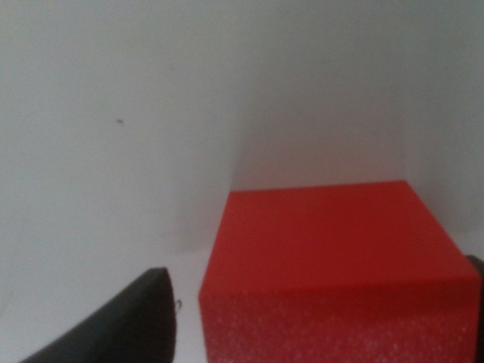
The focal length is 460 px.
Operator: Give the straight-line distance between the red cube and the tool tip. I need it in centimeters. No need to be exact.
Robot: Something like 3 cm.
